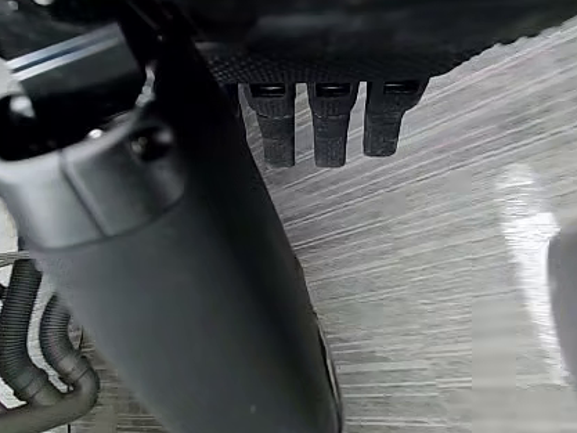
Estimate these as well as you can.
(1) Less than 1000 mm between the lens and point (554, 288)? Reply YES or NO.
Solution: YES
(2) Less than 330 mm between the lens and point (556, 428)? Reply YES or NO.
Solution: NO
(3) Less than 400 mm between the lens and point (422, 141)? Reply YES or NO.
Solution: NO
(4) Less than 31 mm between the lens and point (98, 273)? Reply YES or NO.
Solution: NO
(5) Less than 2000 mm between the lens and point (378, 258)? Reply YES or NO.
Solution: YES
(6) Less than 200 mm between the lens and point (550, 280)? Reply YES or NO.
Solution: NO
